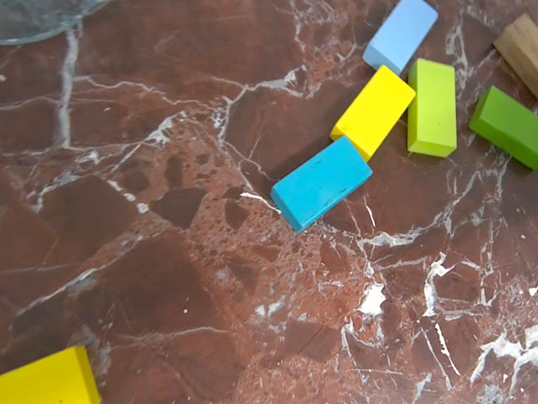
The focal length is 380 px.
Is the yellow block seen at column 387, row 95 more than 1.4 cm wide, edge to edge?
yep
How far does the blue block seen at column 335, row 172 sit from the yellow block seen at column 387, row 95?
Close to 6.9 cm.
Please tell me how long the blue block seen at column 335, row 172 is.
Best guess, 6.3 cm.
What's the grasp width for the blue block seen at column 335, row 172?
Probably around 3.1 cm.
